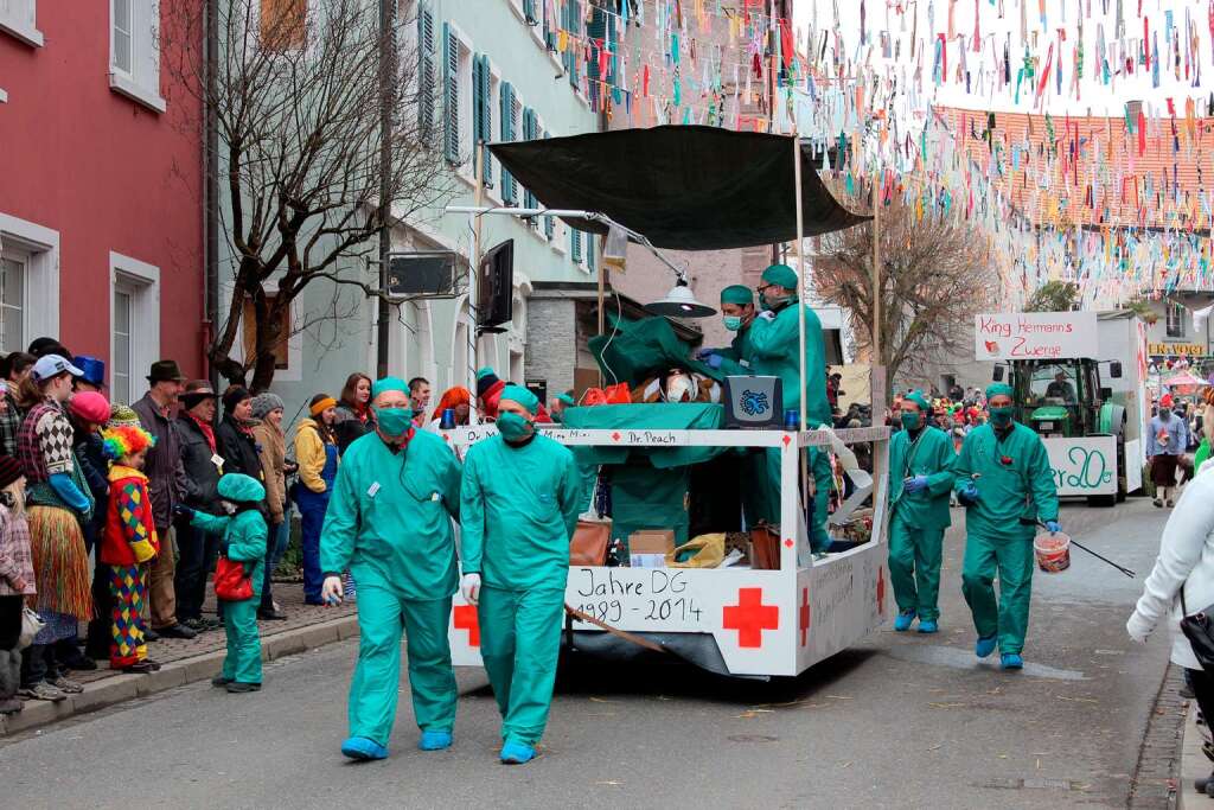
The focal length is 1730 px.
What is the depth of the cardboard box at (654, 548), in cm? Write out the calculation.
Opposite edges: (628, 548), (675, 548)
Real size ~ 27.0 cm
Size in pixels = 675 - 628 = 47 px
Depth = focal length * real size / size in pixels = 1730 * 27.0 / 47 = 993.8 cm
